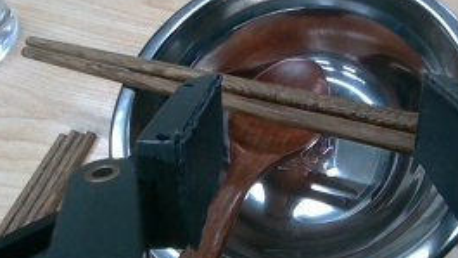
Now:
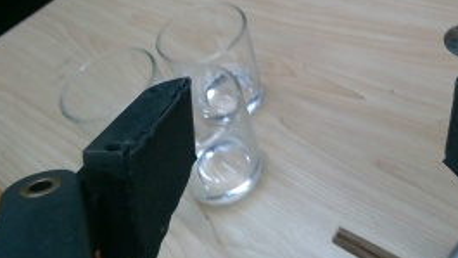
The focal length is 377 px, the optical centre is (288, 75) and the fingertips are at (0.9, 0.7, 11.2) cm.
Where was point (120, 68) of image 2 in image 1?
out of view
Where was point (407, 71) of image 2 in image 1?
out of view
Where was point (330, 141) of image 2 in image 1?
out of view
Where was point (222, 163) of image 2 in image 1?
out of view
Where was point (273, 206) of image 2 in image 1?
[27, 68]
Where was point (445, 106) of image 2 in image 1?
out of view
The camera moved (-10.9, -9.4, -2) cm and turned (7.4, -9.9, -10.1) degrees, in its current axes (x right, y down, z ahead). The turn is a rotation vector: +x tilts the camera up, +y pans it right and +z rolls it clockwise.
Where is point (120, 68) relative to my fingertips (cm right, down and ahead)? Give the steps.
Match in image 1: out of view, so can't triangulate
Estimated depth ~ 30.1 cm
Right of the camera ~ -13.6 cm
Down from the camera ~ -0.6 cm
Offset = (right, down, depth) - fingertips = (-13.6, -0.6, 30.1) - (0.9, 0.7, 11.2) = (-14.5, -1.3, 18.9) cm
Between the fingers? no
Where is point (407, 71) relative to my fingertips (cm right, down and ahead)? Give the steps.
Match in image 1: out of view, so can't triangulate
Estimated depth ~ 33.9 cm
Right of the camera = (x - centre x) * depth / focal length = (407 - 288) * 33.9 / 377 = 10.7 cm
Down from the camera = (y - centre y) * depth / focal length = (71 - 75) * 33.9 / 377 = -0.4 cm
Offset = (right, down, depth) - fingertips = (10.7, -0.4, 33.9) - (0.9, 0.7, 11.2) = (9.8, -1.1, 22.7) cm
Between the fingers? no
